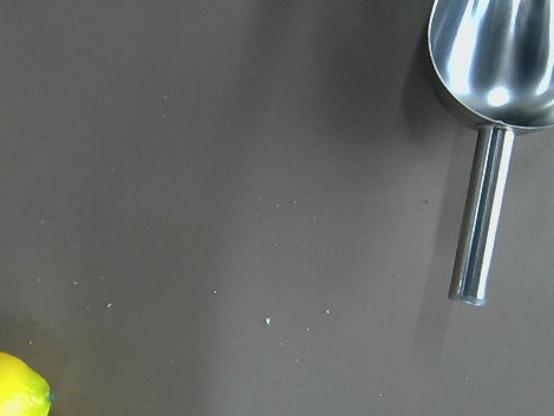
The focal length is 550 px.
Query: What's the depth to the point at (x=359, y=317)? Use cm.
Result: 33.7cm.
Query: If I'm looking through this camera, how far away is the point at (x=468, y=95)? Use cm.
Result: 30.6cm.
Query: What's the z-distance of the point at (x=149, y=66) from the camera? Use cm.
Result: 33.0cm.
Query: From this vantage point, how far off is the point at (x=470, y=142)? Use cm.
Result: 33.3cm.
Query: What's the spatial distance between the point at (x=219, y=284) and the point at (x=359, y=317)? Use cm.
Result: 8.9cm.
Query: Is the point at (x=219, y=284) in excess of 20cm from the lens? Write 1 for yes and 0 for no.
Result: 1
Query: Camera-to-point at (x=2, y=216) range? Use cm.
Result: 33.3cm.
